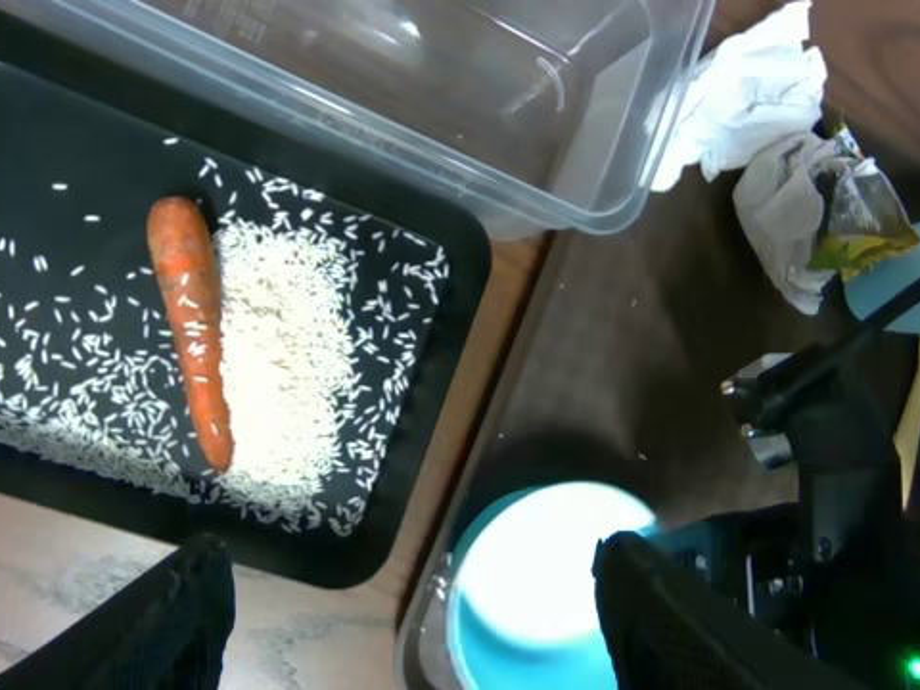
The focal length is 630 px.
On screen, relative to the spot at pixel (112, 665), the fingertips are higher.
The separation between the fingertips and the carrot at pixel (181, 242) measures 9 inches.
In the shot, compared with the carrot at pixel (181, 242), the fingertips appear lower.
